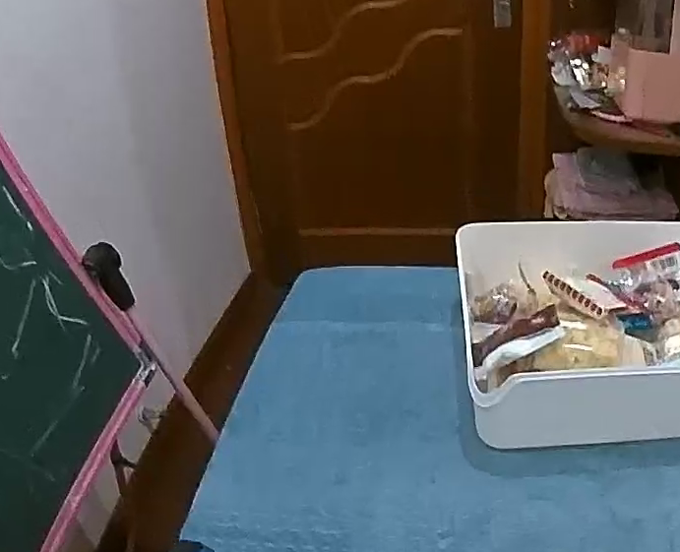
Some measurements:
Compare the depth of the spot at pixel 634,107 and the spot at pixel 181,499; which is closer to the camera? The spot at pixel 634,107
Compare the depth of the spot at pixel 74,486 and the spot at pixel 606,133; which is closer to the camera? The spot at pixel 74,486
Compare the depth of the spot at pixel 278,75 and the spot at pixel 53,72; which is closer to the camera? The spot at pixel 53,72
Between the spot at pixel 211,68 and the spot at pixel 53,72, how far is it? Roughly 665 mm
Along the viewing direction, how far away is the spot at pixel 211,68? Roughly 1644 mm
